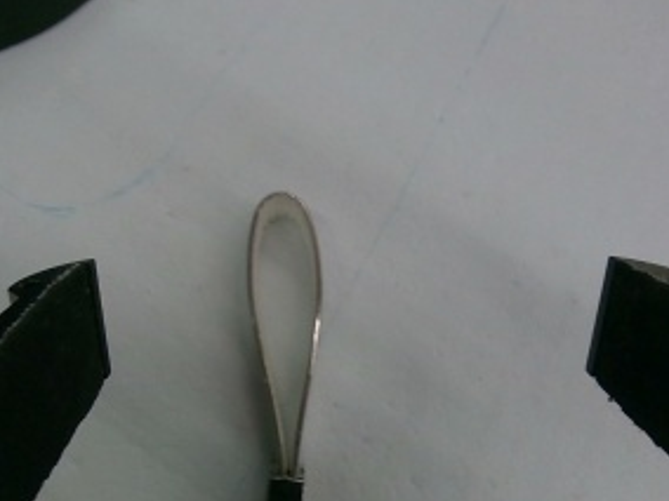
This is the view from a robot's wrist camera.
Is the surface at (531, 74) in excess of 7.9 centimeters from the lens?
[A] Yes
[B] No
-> [A] Yes
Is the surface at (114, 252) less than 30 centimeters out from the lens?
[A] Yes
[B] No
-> [A] Yes
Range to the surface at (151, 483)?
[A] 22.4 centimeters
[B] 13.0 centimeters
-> [B] 13.0 centimeters
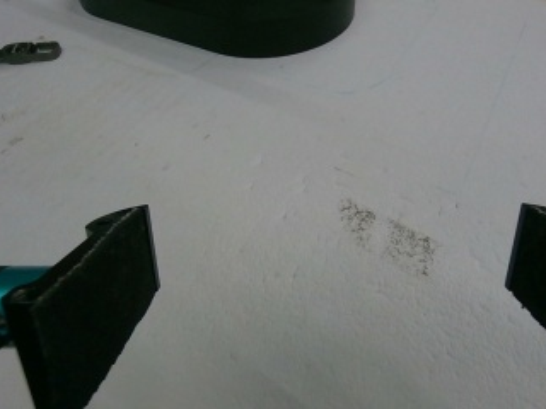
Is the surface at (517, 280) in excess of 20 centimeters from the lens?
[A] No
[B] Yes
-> [A] No
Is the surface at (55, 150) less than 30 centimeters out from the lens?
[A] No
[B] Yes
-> [B] Yes
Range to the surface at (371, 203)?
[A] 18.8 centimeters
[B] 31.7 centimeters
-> [A] 18.8 centimeters
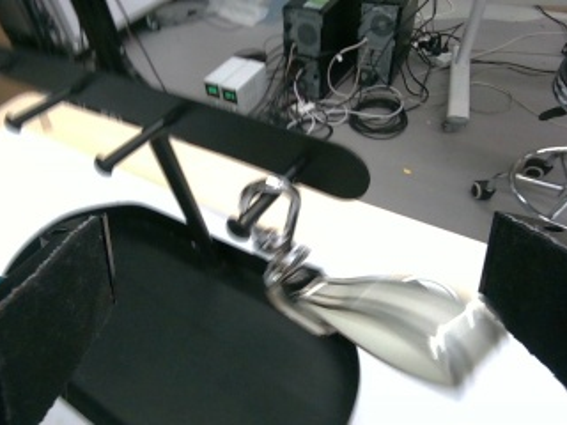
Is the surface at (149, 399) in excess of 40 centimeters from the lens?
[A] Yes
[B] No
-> [B] No
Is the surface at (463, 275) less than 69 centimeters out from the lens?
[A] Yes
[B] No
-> [A] Yes
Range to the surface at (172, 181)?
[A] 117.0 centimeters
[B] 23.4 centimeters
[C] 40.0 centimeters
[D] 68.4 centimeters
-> [B] 23.4 centimeters
